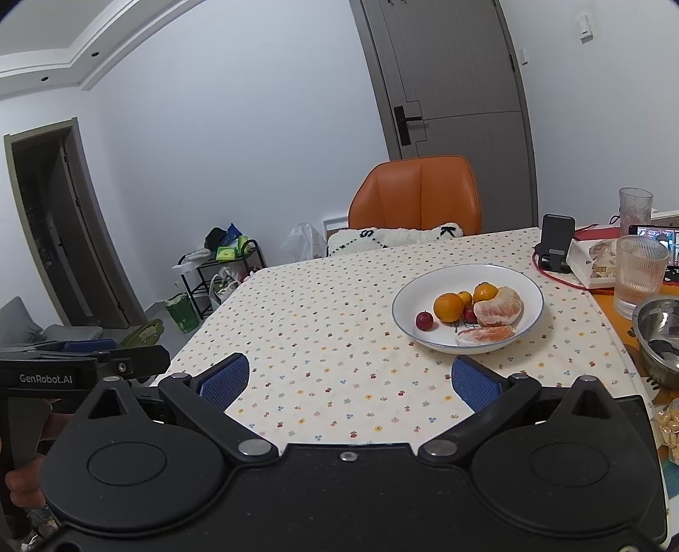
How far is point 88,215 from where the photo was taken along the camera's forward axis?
2.055 meters

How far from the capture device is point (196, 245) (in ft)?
7.455

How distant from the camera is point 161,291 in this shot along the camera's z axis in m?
2.561

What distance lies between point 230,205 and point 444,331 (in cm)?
201.6

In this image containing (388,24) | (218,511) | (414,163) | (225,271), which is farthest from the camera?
(225,271)

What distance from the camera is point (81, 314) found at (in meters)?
2.668

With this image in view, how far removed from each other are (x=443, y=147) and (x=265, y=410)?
5.715 ft

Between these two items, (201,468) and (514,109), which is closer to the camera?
(201,468)

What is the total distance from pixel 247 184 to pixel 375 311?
1795 millimetres

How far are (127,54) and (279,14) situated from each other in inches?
54.16

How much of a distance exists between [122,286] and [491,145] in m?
3.086

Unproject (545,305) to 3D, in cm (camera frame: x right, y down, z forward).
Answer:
(28.4, 3.6, 39.6)

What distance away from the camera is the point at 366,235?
101.6 centimetres

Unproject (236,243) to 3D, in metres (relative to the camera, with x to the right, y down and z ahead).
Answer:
(-0.770, -0.251, 2.066)

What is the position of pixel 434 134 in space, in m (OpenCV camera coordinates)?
(0.491, -0.842, 1.650)

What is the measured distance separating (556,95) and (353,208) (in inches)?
44.38

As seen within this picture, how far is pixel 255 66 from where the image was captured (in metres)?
1.608

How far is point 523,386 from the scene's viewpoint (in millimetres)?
79

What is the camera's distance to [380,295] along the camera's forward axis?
0.543 m

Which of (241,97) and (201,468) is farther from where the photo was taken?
(241,97)

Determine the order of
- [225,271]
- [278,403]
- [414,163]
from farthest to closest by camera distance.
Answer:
[225,271] > [414,163] > [278,403]

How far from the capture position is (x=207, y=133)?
185.2 centimetres

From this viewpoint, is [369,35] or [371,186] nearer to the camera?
[371,186]
